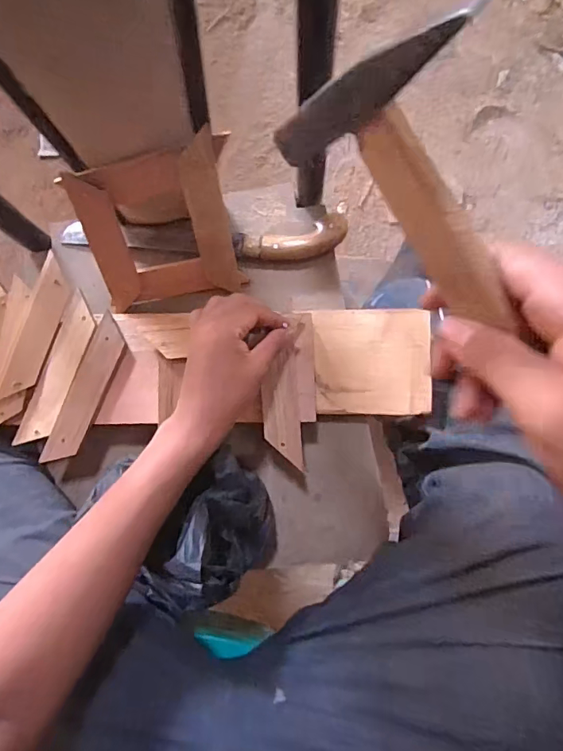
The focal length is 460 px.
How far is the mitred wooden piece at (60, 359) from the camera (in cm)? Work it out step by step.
Endpoints: (81, 294), (20, 445)
Actual size: about 17.3 cm
Size in pixels = sqrt((81 - 20)^2 + (445 - 294)^2) = 163 px
Distance = focal length * actual size / size in pixels = 460 * 17.3 / 163 = 48.8 cm
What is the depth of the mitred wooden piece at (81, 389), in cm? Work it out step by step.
Endpoints: (113, 315), (45, 463)
Actual size: about 17.1 cm
Size in pixels = sqrt((113 - 45)^2 + (463 - 315)^2) = 163 px
Distance = focal length * actual size / size in pixels = 460 * 17.1 / 163 = 48.3 cm
